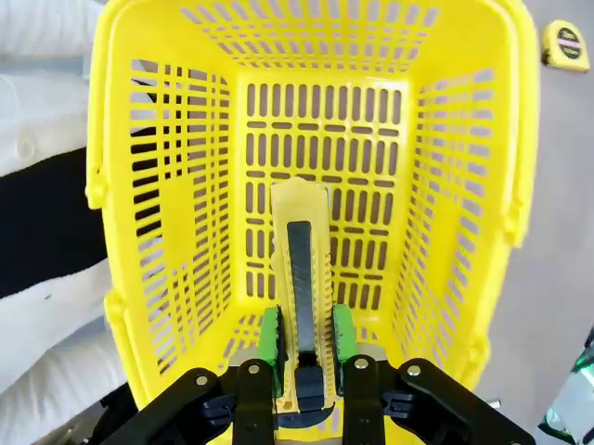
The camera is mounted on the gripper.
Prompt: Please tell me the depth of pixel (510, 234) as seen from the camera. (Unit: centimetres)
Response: 15.6

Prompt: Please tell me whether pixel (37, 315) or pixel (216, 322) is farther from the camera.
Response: pixel (216, 322)

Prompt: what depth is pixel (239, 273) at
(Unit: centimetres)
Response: 39.6

